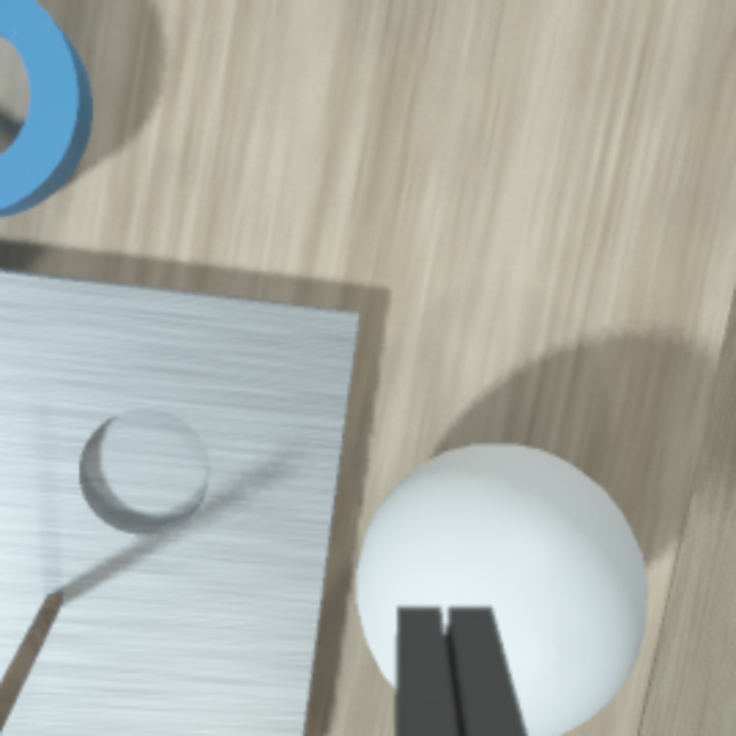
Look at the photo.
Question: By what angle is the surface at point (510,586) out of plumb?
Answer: 66 degrees

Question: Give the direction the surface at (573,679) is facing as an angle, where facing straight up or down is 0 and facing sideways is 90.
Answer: 16 degrees

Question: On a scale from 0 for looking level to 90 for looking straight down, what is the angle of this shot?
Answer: 78 degrees

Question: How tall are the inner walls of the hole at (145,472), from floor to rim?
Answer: 0.2 inches

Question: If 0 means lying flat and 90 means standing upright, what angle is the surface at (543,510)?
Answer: 50 degrees

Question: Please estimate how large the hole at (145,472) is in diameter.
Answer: 1.1 inches

